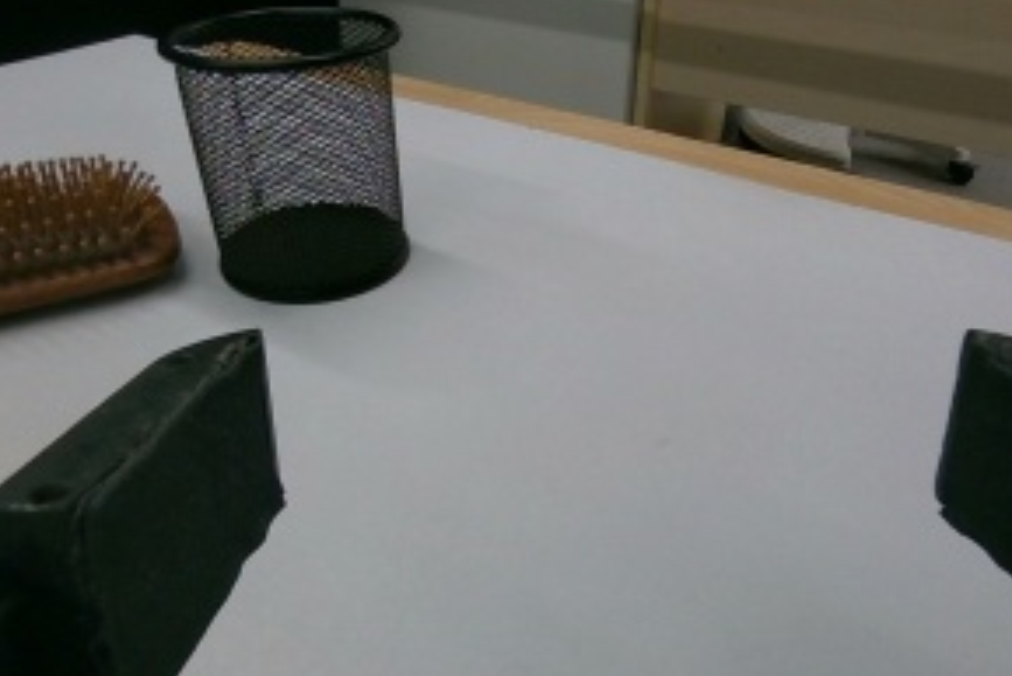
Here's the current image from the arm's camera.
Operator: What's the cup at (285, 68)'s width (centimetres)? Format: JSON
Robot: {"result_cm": 7.6}
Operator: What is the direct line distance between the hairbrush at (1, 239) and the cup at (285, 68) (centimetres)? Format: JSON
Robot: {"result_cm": 14.2}
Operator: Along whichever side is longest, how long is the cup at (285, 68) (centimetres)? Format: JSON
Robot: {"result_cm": 12.6}
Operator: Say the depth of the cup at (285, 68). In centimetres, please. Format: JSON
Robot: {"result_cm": 26.0}
